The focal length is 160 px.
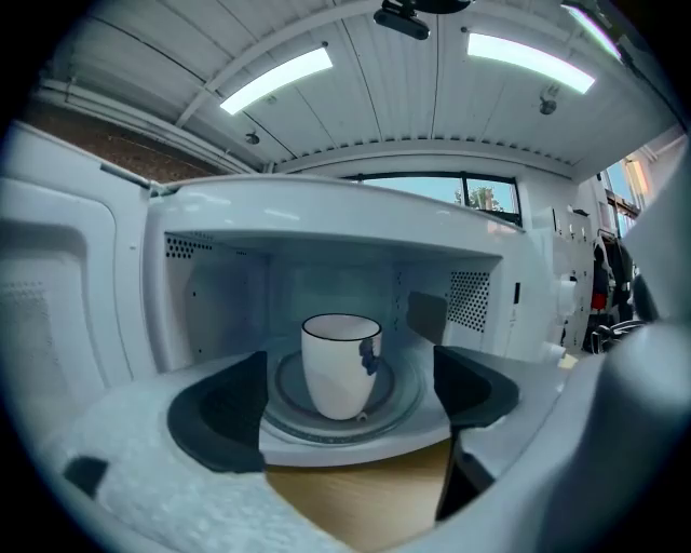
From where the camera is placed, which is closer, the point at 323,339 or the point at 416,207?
the point at 416,207

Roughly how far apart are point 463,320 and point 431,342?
7.1 centimetres

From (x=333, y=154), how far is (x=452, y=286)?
277.7cm

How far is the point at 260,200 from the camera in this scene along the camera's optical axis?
88 millimetres

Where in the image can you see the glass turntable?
(394,402)

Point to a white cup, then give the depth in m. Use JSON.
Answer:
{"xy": [339, 365], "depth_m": 0.123}

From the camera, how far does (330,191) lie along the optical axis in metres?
0.092

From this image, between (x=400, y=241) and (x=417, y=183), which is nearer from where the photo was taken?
(x=400, y=241)

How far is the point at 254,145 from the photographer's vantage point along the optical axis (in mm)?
1936

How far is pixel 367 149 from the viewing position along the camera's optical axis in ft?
6.640

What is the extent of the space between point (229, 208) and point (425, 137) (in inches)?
108.02

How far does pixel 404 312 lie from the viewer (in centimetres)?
30.3

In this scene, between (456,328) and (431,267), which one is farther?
(431,267)

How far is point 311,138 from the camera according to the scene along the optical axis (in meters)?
1.938

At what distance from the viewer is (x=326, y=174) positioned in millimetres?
2506

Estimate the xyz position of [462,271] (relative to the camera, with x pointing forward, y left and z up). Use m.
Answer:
(0.171, -0.137, 0.005)

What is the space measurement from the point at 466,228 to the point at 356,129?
2518 mm

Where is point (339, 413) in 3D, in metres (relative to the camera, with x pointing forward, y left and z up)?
(0.131, 0.008, -0.134)

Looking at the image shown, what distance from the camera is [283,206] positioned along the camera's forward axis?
91 mm
